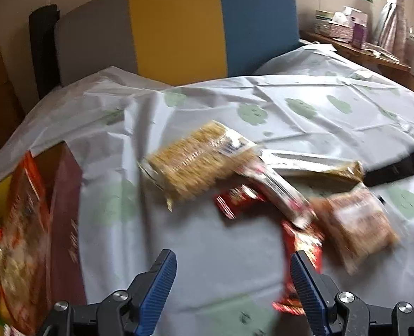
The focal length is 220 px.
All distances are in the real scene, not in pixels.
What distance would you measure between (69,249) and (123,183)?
0.095 metres

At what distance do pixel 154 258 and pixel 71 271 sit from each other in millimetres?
71

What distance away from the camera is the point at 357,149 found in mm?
235

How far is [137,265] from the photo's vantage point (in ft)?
0.512

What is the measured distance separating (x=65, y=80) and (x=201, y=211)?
94.6 centimetres

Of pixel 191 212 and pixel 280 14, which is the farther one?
pixel 280 14

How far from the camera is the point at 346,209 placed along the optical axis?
0.472 feet

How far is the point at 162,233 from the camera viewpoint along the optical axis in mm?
169

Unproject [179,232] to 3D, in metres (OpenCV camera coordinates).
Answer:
(-0.023, 0.052, 0.169)

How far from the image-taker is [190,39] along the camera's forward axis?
0.767 meters

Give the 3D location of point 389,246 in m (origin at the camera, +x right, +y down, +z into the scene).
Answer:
(0.161, 0.065, 0.132)

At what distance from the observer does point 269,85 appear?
37.7 centimetres

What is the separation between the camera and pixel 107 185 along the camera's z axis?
0.219m

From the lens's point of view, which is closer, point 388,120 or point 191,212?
point 191,212

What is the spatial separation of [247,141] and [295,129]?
0.329 ft

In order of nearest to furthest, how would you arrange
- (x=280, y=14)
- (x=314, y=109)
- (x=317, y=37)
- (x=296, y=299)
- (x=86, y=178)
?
(x=296, y=299) → (x=86, y=178) → (x=314, y=109) → (x=280, y=14) → (x=317, y=37)

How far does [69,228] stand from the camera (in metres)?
0.156
